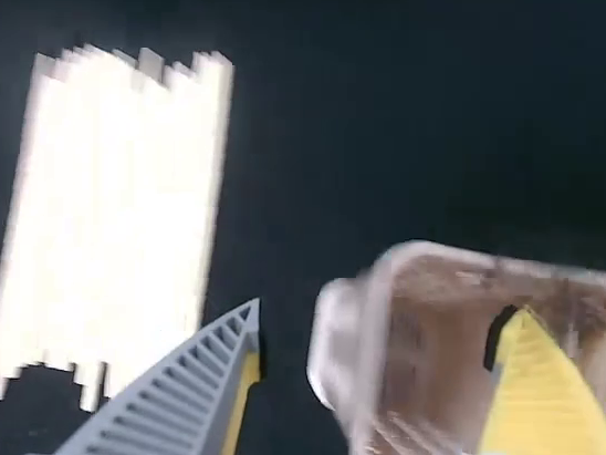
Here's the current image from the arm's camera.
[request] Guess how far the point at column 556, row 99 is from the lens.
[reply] About 34.5 cm
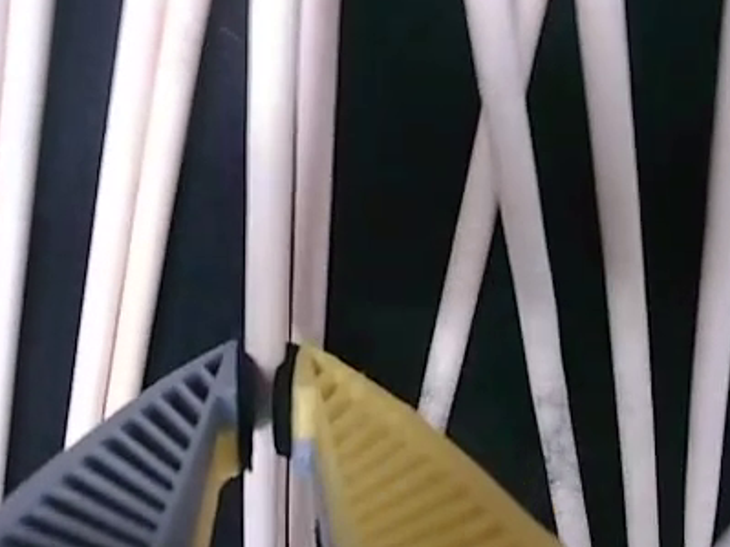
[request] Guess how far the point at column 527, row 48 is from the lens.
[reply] About 11.5 cm
